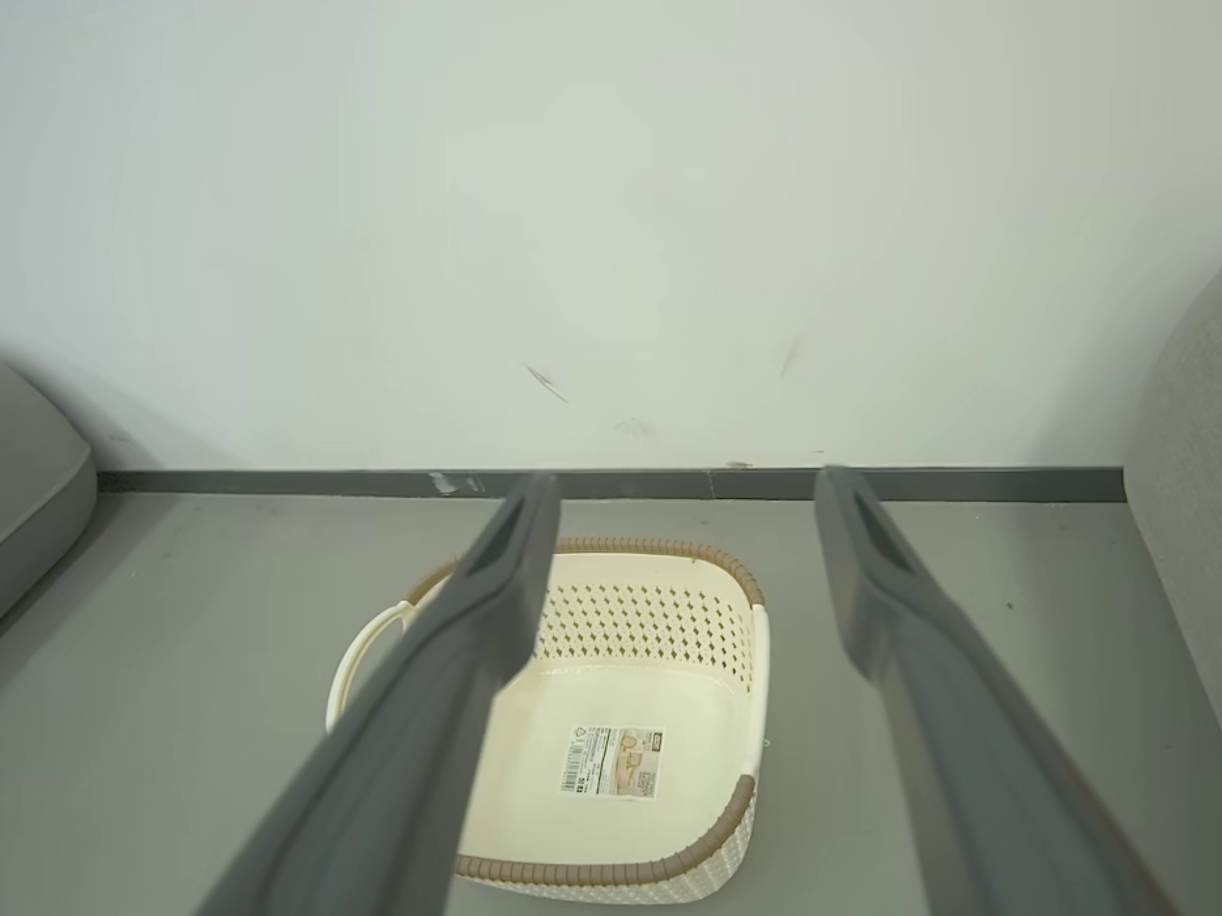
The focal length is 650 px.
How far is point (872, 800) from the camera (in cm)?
45.9
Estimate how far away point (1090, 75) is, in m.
0.371
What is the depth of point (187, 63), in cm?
48.8
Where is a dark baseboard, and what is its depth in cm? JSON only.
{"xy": [957, 485], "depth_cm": 61.2}
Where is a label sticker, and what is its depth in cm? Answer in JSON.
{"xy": [614, 753], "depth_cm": 51.8}
